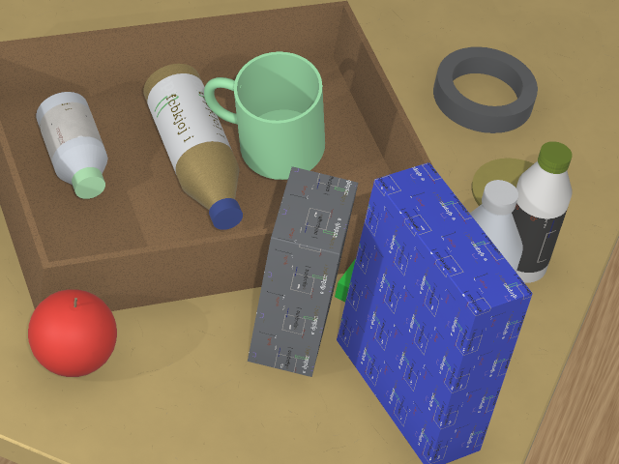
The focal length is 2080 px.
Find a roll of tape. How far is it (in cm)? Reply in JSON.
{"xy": [474, 110], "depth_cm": 215.6}
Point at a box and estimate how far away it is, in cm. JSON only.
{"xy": [301, 271], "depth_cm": 181.3}
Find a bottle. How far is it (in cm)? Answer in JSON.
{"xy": [542, 208], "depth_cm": 195.5}
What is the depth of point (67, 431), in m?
1.828
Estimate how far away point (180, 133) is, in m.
2.026
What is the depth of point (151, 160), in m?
2.067
